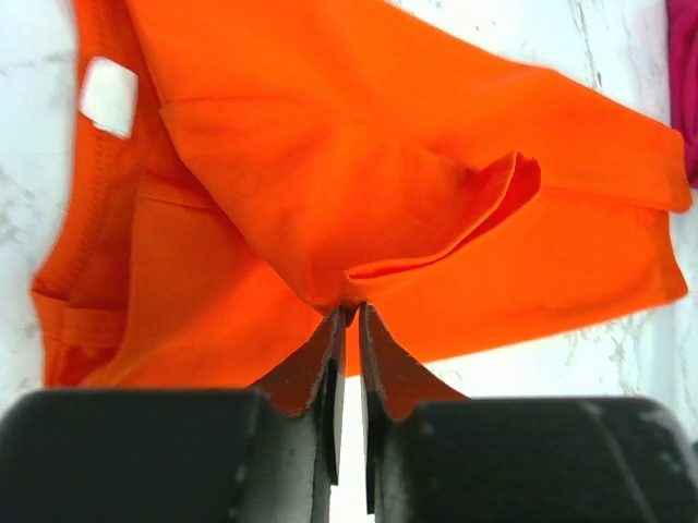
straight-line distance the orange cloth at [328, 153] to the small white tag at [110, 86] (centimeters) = 9.4
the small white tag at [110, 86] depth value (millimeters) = 166
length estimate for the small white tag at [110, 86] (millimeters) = 28
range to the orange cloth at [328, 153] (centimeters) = 20.7
